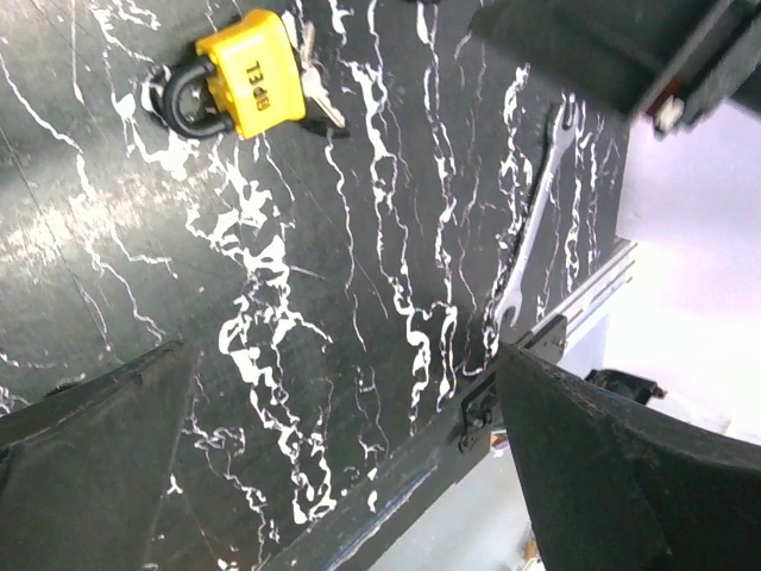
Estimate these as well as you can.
- Along the viewing direction, how far away is the yellow padlock at pixel (245, 62)?
- 0.223 meters
- Which way to the yellow padlock at pixel (245, 62) from the tool tip, left or right?
- left
- Find: distance between gripper tips and the thin key at pixel (315, 92).
- 0.170 meters
